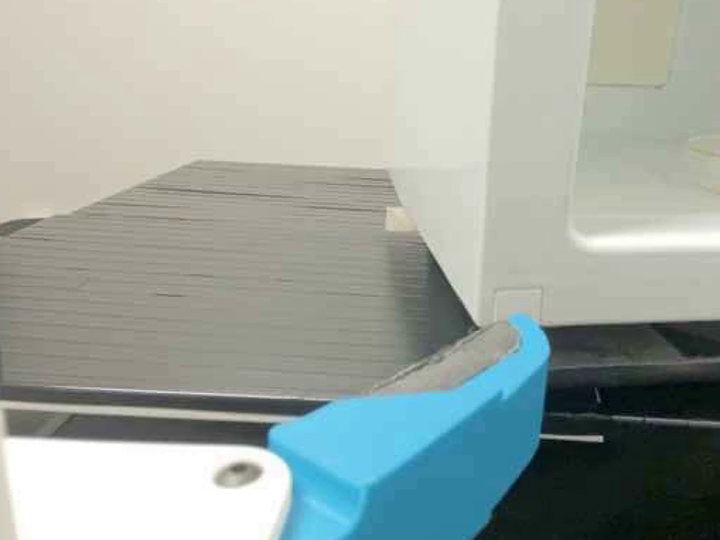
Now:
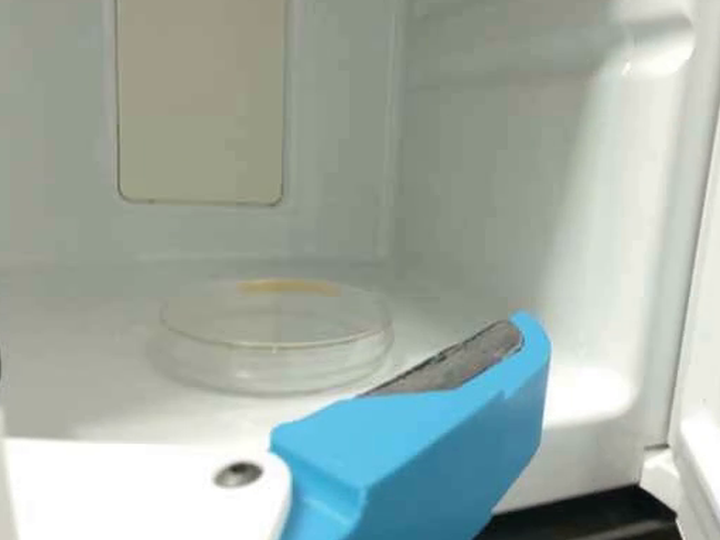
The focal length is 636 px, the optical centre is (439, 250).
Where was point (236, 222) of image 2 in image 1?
[628, 100]
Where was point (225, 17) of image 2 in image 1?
out of view
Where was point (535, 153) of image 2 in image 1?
out of view
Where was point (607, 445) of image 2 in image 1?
out of view
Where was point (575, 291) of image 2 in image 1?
out of view
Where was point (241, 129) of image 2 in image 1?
[642, 18]
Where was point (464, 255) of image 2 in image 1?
out of view
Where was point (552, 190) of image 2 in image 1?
out of view
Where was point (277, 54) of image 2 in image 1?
out of view
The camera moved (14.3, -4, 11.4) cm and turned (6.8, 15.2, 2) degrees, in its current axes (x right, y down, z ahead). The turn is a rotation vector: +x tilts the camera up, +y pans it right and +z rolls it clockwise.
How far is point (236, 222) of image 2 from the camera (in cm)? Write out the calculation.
Match in image 1: (628, 100)
Lens distortion: small
Without the rotation = (628, 100) rotated by (-6.8, -15.2, -2) degrees = (448, 179)
Parallax in x = 448 - 236 = 212 px
Pixels from centre = 448 - 439 = 9 px
Depth = (focal length × move right - pixels from centre × move ahead) / parallax = (636 × 14.3 - 9 × 11.4) / 212 = (9094.8 - 102.6) / 212 = 8992.2 / 212 = 42.4 cm
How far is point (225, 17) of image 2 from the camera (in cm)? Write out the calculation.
Match in image 1: out of view, so can't triangulate
Estimated depth ≈ 40.1 cm
